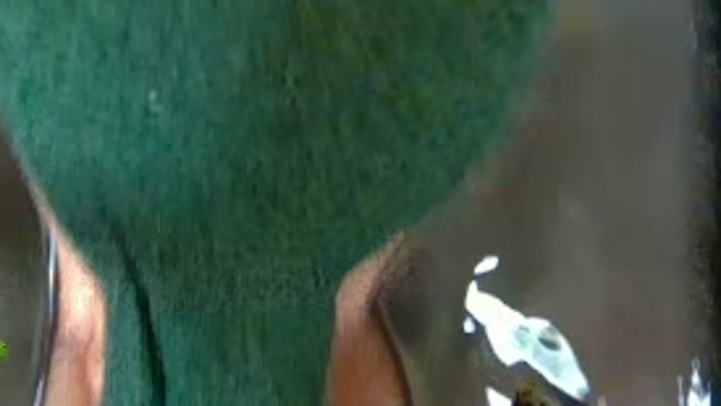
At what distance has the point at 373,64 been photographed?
8.2 cm

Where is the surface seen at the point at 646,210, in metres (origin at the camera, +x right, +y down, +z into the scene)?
(0.035, 0.001, 0.116)

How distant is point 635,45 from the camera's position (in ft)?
0.35

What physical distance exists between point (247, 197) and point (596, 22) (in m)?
0.05

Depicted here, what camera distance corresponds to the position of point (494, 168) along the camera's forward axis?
0.367 feet

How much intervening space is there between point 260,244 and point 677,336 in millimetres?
64

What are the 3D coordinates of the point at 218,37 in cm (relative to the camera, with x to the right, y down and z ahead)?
(-1.3, -1.6, 7.9)

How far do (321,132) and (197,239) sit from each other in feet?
0.06

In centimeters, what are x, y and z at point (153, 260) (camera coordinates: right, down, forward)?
(-2.1, 0.6, 8.7)

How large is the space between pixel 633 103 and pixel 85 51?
2.65 inches

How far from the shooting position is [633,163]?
113 millimetres

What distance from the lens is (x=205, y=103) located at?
0.264 feet

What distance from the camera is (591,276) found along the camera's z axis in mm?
119

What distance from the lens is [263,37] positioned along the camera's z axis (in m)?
0.08

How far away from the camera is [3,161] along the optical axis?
105mm

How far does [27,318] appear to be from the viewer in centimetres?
11.4

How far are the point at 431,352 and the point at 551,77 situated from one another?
1.59 inches
